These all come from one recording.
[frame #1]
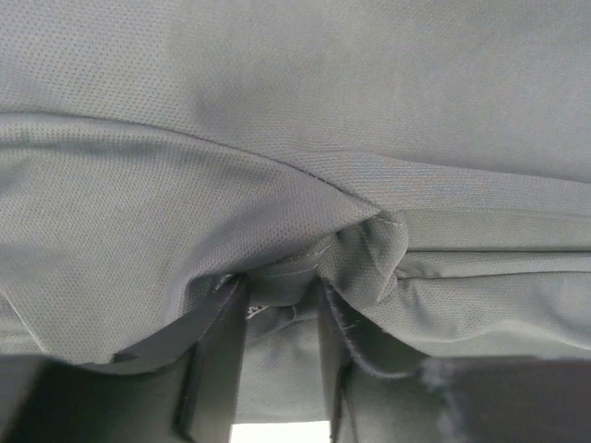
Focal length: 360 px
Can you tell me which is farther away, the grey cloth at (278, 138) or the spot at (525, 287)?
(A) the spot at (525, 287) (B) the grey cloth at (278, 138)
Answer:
(A) the spot at (525, 287)
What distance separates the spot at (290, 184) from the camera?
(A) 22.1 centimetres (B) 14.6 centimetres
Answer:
(B) 14.6 centimetres
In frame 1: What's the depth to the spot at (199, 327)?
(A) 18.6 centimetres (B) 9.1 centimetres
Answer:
(B) 9.1 centimetres
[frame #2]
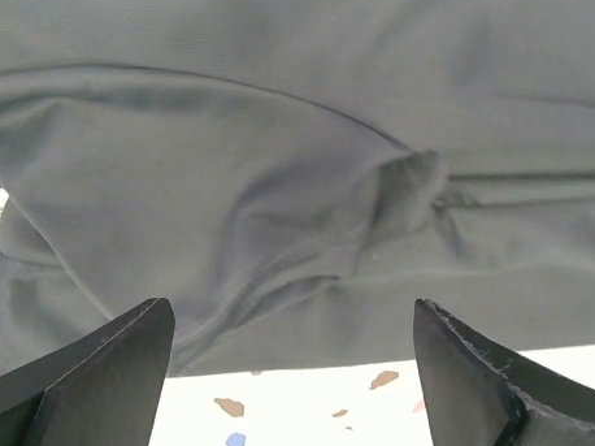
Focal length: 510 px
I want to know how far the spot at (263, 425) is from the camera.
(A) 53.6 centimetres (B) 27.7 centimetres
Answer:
(B) 27.7 centimetres
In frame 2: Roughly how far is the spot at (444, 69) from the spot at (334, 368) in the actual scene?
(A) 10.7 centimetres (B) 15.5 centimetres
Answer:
(B) 15.5 centimetres
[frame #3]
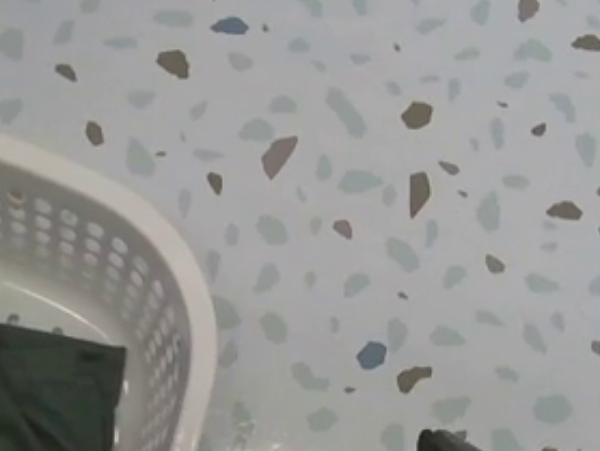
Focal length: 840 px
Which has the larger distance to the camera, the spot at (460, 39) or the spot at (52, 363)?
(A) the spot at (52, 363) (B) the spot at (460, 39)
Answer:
(B) the spot at (460, 39)
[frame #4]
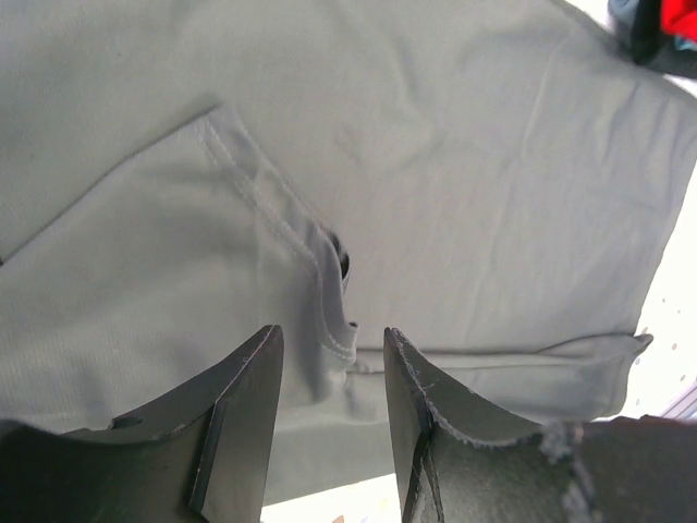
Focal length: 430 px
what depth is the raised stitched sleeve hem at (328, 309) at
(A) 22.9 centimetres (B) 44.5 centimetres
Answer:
(A) 22.9 centimetres
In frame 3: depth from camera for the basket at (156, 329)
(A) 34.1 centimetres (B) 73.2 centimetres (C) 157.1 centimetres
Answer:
(A) 34.1 centimetres
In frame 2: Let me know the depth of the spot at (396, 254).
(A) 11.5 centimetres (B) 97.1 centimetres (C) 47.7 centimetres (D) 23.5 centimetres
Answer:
(D) 23.5 centimetres
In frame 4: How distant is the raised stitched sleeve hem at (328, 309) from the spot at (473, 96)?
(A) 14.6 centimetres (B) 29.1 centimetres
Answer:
(A) 14.6 centimetres
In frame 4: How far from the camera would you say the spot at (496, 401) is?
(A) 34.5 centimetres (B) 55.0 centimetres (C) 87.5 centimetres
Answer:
(A) 34.5 centimetres
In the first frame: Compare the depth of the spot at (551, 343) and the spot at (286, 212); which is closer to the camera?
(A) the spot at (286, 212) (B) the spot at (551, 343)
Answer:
(A) the spot at (286, 212)
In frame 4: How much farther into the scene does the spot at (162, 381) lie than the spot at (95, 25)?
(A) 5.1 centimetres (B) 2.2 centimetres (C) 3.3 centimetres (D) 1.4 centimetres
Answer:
(A) 5.1 centimetres
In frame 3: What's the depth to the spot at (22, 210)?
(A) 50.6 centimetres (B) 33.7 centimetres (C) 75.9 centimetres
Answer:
(B) 33.7 centimetres
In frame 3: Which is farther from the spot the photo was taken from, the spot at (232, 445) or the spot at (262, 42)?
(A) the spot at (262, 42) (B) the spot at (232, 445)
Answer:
(A) the spot at (262, 42)
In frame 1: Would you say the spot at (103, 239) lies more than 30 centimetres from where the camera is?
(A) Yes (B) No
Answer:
(B) No
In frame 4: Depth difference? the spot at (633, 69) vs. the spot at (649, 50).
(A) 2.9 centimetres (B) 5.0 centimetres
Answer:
(B) 5.0 centimetres
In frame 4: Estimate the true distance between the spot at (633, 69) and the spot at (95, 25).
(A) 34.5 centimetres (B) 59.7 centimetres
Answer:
(A) 34.5 centimetres
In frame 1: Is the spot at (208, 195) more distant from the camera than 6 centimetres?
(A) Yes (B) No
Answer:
(A) Yes
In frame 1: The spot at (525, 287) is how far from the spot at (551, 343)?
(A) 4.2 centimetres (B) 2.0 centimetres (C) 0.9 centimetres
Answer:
(A) 4.2 centimetres
